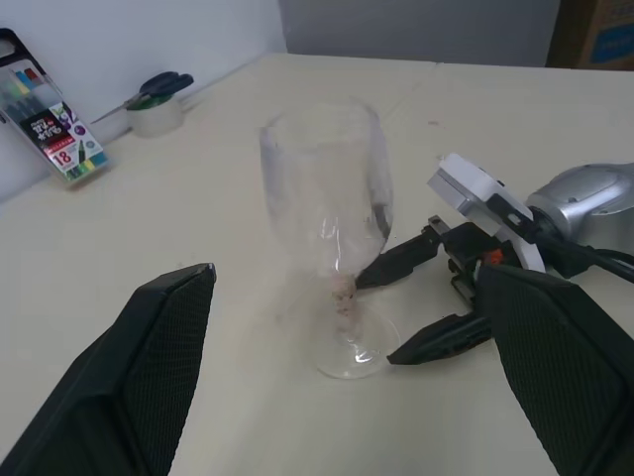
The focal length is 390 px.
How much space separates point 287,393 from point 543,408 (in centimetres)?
21.1

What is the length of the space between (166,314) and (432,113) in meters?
0.514

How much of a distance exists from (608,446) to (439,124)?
1.579 ft

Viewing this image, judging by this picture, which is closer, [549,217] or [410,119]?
[549,217]

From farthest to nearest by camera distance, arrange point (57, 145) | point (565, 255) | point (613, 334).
1. point (57, 145)
2. point (565, 255)
3. point (613, 334)

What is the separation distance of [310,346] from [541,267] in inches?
6.36

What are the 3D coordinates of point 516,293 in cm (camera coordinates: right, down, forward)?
(4.3, 1.1, 8.4)

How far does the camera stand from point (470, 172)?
0.697 ft

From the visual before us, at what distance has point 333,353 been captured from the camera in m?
0.281

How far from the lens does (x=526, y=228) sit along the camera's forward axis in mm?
215

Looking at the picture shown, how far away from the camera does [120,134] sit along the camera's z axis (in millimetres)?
606

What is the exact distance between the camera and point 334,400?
25.6cm

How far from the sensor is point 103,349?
0.063 metres

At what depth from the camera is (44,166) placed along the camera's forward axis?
533mm

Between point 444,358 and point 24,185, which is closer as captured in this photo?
point 444,358

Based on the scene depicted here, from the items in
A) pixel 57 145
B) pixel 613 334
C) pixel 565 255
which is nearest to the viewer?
pixel 613 334

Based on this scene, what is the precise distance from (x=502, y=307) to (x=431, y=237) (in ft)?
0.699

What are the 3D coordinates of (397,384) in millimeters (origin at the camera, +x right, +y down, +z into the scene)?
(54, 96, 258)

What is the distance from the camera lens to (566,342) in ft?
0.224

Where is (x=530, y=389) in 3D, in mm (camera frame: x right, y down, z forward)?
(44, 31, 79)

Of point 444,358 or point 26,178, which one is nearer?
point 444,358

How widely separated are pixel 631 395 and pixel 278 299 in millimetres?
278

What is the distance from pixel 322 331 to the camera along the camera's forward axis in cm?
29.6
